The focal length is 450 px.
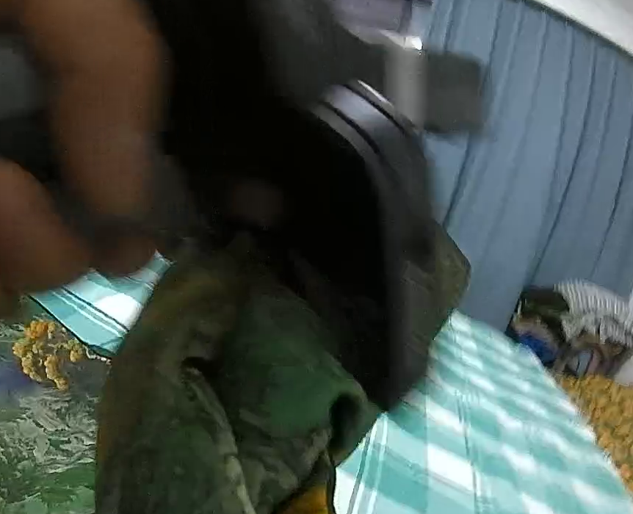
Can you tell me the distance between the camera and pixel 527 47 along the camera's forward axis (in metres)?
2.285

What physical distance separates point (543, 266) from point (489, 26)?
4.592 feet

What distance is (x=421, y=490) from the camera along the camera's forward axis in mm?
465

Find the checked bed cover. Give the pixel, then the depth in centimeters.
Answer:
(468,437), 66.8 centimeters

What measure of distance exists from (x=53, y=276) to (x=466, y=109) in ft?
0.404

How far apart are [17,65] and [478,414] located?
881 millimetres

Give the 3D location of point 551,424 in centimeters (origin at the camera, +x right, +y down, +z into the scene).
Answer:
(58.6, 35.3, 93.1)

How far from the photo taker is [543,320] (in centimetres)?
227.1

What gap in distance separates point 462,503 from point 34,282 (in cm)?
54.1

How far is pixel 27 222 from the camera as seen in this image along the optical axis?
0.070 meters

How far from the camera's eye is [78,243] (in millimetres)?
80

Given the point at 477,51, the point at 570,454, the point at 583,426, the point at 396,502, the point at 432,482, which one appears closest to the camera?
the point at 396,502

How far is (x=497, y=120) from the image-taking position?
7.726 ft

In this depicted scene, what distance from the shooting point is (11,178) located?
2.60 inches

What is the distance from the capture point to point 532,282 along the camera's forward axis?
2.442 metres

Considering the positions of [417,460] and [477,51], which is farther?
[477,51]

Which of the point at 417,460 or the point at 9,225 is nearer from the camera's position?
the point at 9,225

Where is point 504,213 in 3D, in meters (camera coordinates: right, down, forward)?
(1.048, -0.282, 2.365)
